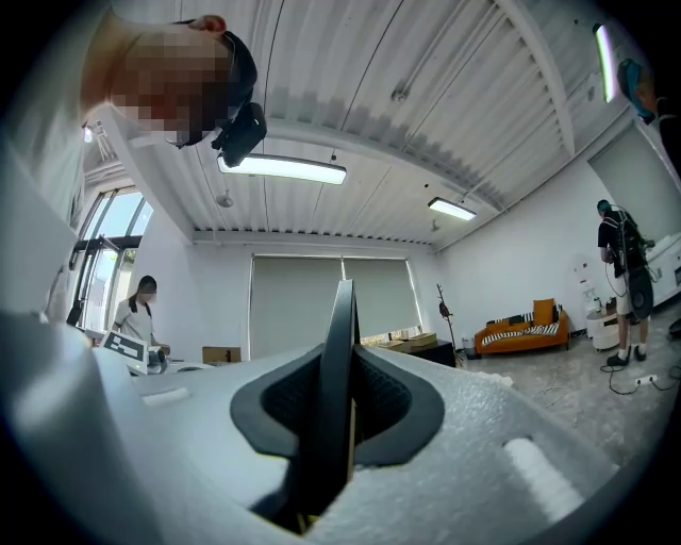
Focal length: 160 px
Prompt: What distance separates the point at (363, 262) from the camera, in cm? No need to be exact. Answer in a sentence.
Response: The z-distance from the camera to the point at (363, 262) is 335 cm.

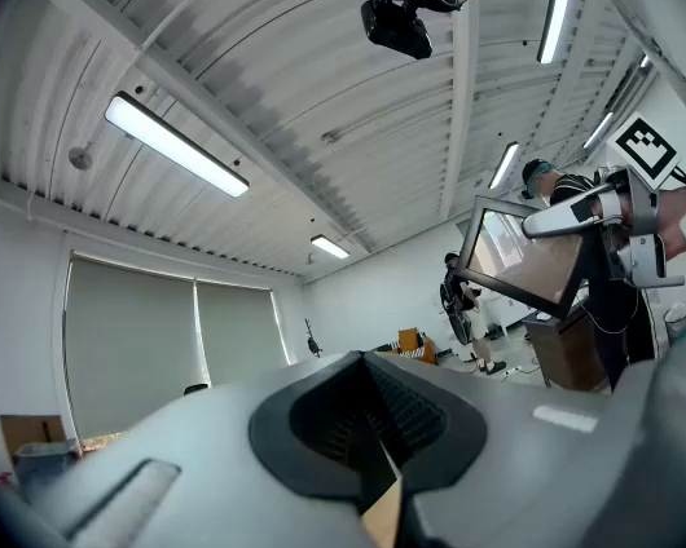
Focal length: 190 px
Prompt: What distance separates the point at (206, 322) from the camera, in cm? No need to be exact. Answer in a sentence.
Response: The z-distance from the camera to the point at (206, 322) is 253 cm.

